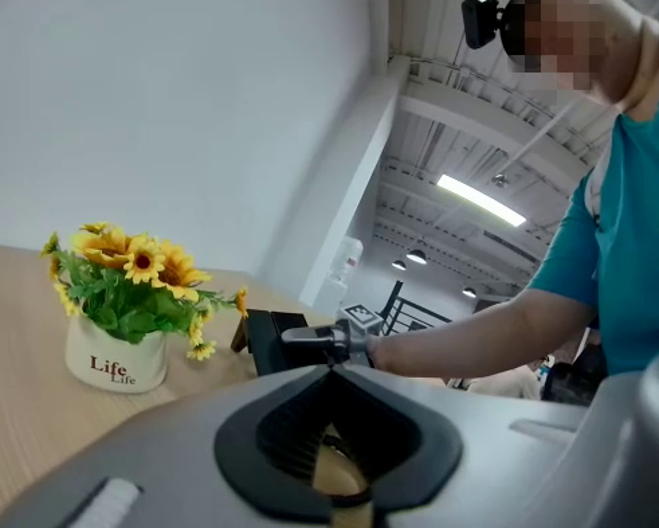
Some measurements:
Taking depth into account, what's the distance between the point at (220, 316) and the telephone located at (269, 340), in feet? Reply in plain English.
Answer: Straight line: 0.6ft.
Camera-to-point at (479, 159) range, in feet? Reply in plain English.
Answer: The point at (479, 159) sits about 6.2ft away.
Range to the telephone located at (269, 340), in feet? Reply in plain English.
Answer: I'd estimate 1.0ft.
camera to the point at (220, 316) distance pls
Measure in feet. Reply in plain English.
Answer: The point at (220, 316) sits about 1.4ft away.
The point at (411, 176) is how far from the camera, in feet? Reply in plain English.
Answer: Its depth is about 9.7ft.
